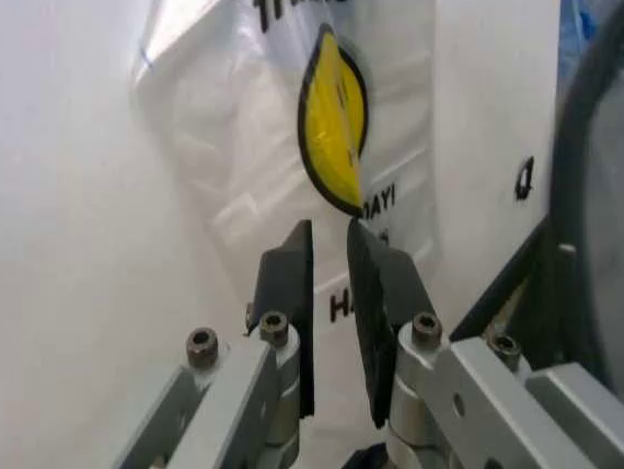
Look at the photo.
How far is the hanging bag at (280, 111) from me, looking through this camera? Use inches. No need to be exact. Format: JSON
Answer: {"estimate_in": 10}
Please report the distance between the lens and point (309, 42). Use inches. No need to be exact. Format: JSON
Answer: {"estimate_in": 9}
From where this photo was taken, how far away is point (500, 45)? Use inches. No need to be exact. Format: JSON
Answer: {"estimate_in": 20}
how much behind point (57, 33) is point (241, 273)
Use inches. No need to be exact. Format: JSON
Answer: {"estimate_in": 3}
